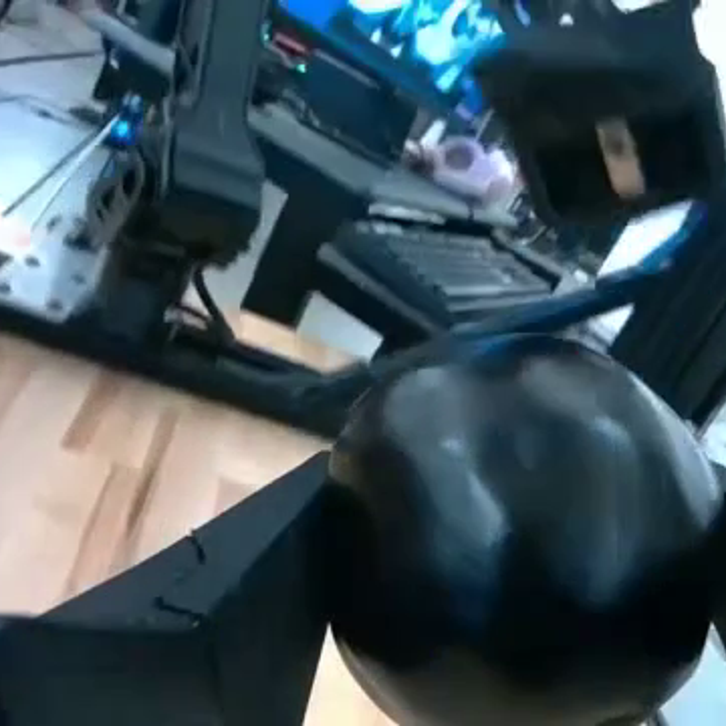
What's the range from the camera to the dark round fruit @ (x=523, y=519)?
75 millimetres.
